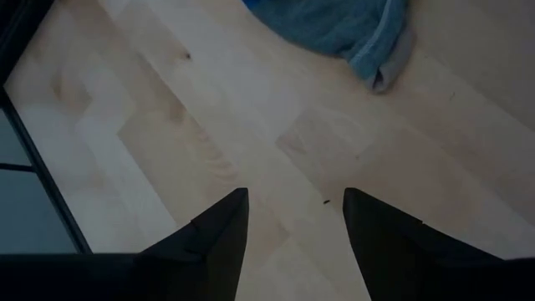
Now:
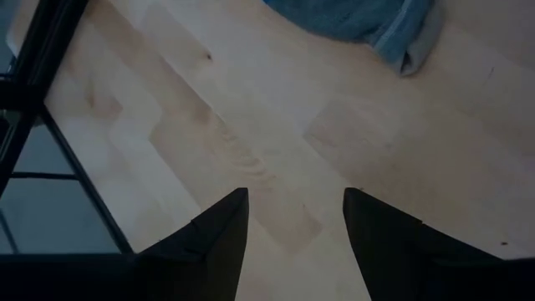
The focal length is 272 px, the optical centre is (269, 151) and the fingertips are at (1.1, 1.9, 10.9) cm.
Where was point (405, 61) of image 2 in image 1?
[377, 79]
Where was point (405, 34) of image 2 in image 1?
[378, 54]
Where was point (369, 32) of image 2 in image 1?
[345, 48]
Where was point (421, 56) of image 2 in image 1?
[392, 76]
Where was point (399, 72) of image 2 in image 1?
[371, 89]
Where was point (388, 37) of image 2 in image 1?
[362, 55]
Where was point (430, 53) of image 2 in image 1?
[400, 74]
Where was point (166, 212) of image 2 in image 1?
[133, 215]
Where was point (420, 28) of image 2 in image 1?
[392, 49]
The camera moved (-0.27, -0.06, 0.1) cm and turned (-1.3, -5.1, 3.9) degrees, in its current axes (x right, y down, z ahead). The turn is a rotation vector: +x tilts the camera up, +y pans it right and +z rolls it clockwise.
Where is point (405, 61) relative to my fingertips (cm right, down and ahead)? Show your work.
Match in image 1: (377, 79)
Lens distortion: small
Corrected for the turn = (377, 79) rotated by (1.3, 5.1, -3.9) degrees = (401, 61)
Disparity in x = 401 - 405 = -4 px, too small to triangulate
Estimated depth ≈ 19.4 cm
Right of the camera = (x - centre x) * depth / focal length = (405 - 269) * 19.4 / 272 = 9.7 cm
Down from the camera = (y - centre y) * depth / focal length = (61 - 151) * 19.4 / 272 = -6.4 cm
Offset = (right, down, depth) - fingertips = (9.7, -6.4, 19.4) - (1.1, 1.9, 10.9) = (8.6, -8.3, 8.5) cm
Between the fingers? no
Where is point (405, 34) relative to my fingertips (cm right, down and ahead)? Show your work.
Match in image 1: (378, 54)
Lens distortion: small
Corrected for the turn = (378, 54) rotated by (1.3, 5.1, -3.9) degrees = (401, 34)
Disparity in x = 401 - 405 = -4 px, too small to triangulate
Estimated depth ≈ 18.4 cm
Right of the camera = (x - centre x) * depth / focal length = (405 - 269) * 18.4 / 272 = 9.2 cm
Down from the camera = (y - centre y) * depth / focal length = (34 - 151) * 18.4 / 272 = -7.9 cm
Offset = (right, down, depth) - fingertips = (9.2, -7.9, 18.4) - (1.1, 1.9, 10.9) = (8.1, -9.8, 7.5) cm
Between the fingers? no
